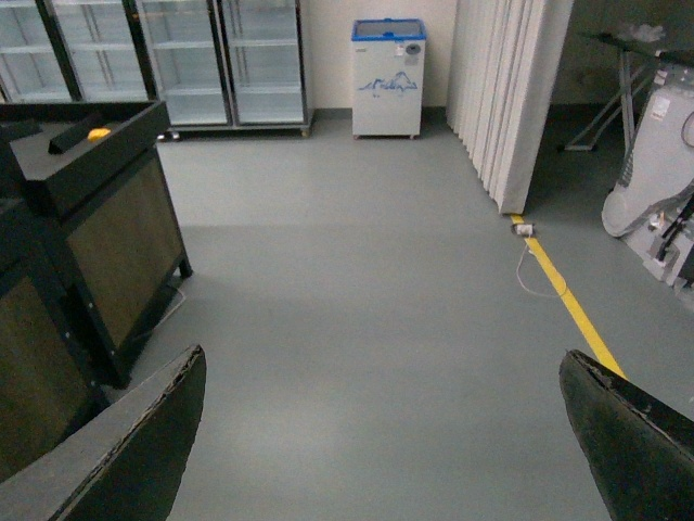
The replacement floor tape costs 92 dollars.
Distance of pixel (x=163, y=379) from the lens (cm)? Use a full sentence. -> The estimated depth of pixel (x=163, y=379) from the camera is 8.4 cm.
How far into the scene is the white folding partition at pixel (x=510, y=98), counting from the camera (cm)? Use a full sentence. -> The scene depth at the white folding partition at pixel (x=510, y=98) is 191.1 cm.
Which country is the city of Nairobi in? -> Nairobi is in Kenya.
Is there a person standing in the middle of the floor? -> No, nobody is standing there.
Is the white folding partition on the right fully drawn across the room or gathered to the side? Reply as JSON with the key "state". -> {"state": "gathered to the side"}
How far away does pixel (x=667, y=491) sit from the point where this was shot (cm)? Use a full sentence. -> The distance from the camera to pixel (x=667, y=491) is 7.1 cm.
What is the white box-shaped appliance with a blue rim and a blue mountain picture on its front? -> It looks like a small chest freezer.
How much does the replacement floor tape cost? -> The replacement floor tape costs 92 dollars.
